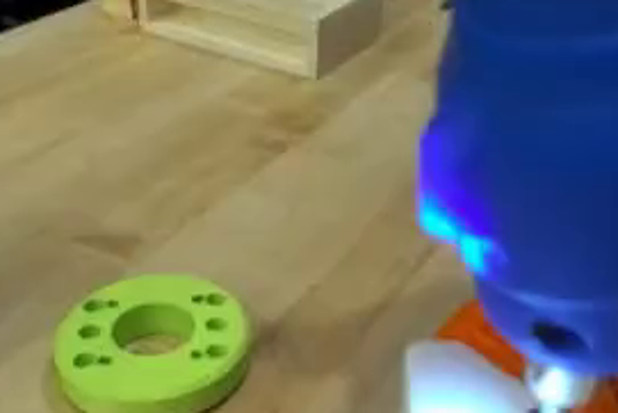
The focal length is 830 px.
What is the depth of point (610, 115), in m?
0.10
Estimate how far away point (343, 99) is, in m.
0.65
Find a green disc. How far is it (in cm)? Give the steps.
Pixel: (153, 334)
Edges: (55, 351), (247, 351)
Size in pixels = 247 - 55 = 192 px
True size ≈ 8.5 cm
Distance from the camera = focal length · true size / size in pixels = 830 · 8.5 / 192 = 36.7 cm
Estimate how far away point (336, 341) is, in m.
0.42
